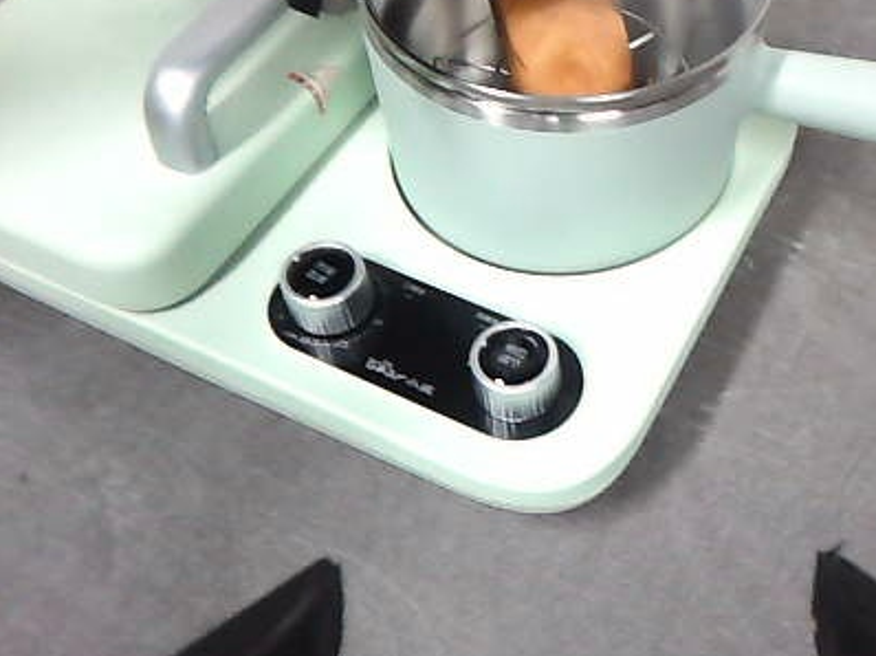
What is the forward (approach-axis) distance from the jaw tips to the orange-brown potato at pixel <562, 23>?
0.289 meters

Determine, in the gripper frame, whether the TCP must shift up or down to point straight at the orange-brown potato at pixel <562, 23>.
up

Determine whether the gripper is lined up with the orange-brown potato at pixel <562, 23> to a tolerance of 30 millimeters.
nope

